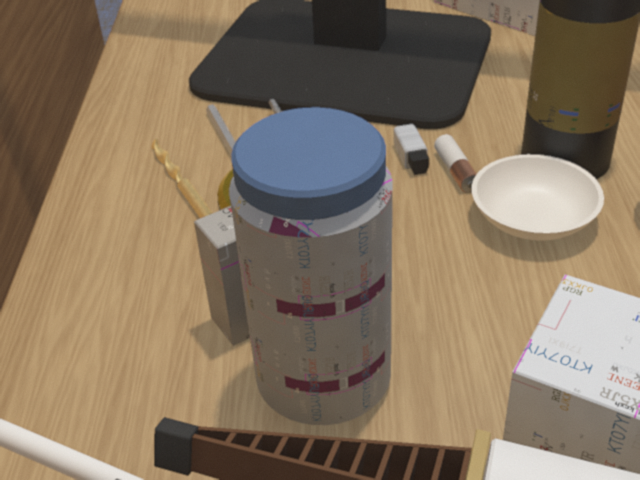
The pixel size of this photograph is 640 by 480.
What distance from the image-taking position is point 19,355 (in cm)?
48.3

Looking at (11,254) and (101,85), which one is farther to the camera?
(11,254)

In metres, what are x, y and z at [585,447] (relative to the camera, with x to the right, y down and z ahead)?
(0.115, 0.090, 0.380)

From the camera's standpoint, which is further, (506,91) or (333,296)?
(506,91)

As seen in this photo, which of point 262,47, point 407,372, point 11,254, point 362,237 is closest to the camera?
point 362,237

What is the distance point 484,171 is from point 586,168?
0.070 meters

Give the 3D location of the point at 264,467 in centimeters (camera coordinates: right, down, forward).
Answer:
(-2.0, 8.2, 31.5)

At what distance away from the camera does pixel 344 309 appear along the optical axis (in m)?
0.381

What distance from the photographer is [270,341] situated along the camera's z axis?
1.318ft

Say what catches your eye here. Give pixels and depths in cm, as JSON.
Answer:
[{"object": "jar", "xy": [315, 261], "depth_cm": 36.0}, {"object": "battery", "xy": [455, 162], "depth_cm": 58.0}]

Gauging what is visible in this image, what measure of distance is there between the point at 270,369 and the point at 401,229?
0.550ft

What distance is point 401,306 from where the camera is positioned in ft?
1.633

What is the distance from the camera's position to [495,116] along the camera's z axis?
25.36 inches

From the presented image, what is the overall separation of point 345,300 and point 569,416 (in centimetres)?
10.8

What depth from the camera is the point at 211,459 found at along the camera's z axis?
1.051 feet

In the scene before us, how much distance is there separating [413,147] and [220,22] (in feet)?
0.913

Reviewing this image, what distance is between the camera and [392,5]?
79.3 centimetres

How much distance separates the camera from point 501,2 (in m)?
0.740
